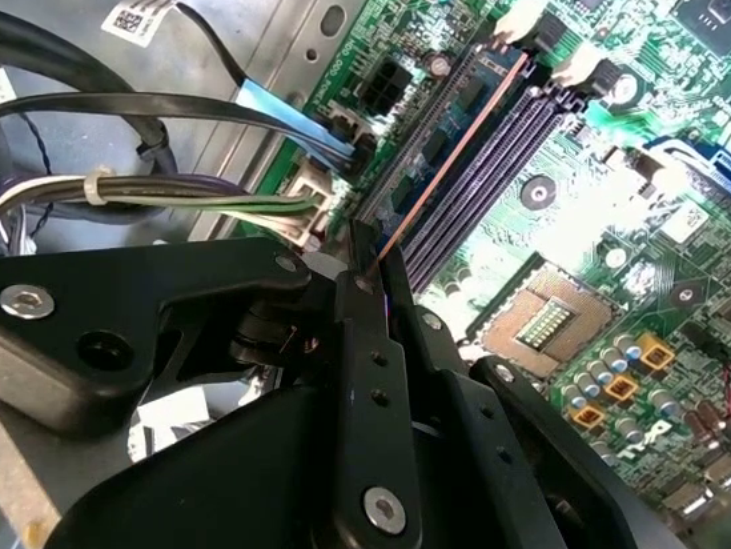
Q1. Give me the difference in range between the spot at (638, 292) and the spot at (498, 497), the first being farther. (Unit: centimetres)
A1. 12.8 cm

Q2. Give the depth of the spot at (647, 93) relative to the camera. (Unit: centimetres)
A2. 16.5 cm

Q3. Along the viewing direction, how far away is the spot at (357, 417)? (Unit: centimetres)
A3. 7.6 cm

